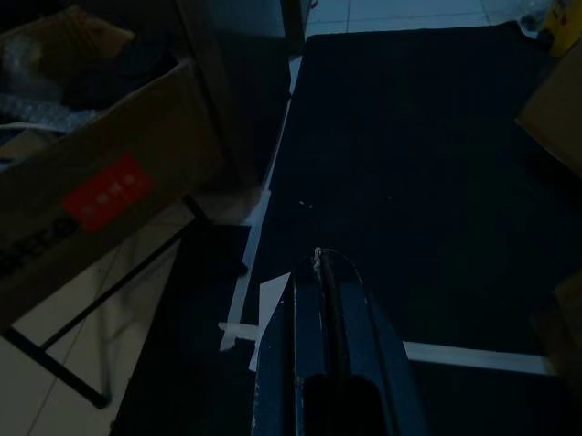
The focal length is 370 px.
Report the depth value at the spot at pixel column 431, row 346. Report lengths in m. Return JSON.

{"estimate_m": 0.725}

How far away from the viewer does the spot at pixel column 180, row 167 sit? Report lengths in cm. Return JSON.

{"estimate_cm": 50.3}

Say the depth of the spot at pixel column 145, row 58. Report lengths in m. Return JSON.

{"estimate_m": 0.426}

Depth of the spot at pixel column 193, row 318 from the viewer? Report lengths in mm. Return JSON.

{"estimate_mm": 833}

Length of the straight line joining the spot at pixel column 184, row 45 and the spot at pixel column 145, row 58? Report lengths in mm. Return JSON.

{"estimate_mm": 296}

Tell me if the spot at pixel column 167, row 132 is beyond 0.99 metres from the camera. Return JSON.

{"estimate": false}

